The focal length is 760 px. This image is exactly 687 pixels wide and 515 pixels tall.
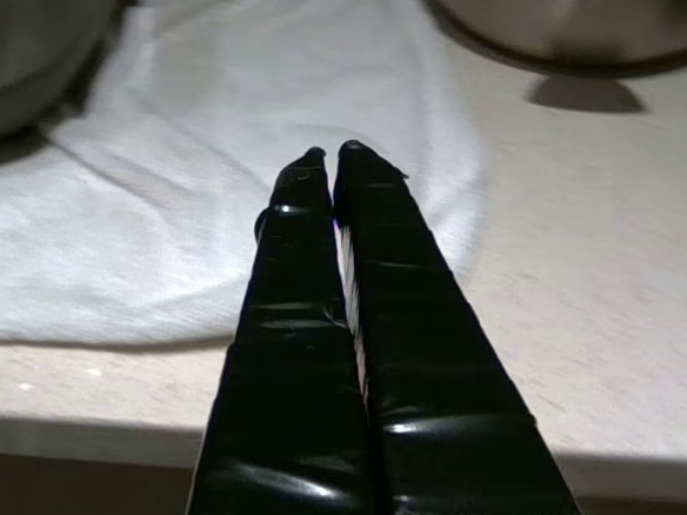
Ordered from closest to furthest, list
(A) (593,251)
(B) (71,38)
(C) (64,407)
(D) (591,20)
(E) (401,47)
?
(C) (64,407)
(B) (71,38)
(A) (593,251)
(D) (591,20)
(E) (401,47)

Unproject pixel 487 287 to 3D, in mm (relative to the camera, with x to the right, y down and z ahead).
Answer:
(74, 15, 409)

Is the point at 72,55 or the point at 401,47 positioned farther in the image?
the point at 401,47

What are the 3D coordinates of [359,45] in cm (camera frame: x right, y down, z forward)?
(0.9, -15.7, 55.2)

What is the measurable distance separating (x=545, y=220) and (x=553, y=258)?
0.028 m

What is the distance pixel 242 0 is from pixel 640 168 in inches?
12.27

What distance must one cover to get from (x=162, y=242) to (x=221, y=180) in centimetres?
5.6

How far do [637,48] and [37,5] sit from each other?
0.374 meters

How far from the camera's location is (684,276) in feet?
1.403

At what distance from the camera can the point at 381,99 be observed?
50.8cm

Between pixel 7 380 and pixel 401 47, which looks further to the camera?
pixel 401 47

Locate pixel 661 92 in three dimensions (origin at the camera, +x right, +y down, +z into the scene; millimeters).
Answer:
(215, -114, 531)

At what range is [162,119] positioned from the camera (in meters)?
0.474

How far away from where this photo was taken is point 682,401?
1.230 feet

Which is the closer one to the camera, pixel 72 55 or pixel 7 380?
pixel 7 380

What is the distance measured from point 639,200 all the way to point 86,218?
0.326 m

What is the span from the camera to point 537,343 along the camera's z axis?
1.280 ft

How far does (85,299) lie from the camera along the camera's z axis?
0.387 m

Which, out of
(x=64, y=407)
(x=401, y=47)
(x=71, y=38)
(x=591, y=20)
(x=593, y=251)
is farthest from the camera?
(x=401, y=47)

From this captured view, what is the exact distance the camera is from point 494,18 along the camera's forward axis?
1.744 feet

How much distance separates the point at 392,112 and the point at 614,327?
195 mm

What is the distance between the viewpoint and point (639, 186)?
47.1cm

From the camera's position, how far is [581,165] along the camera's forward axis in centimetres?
48.1
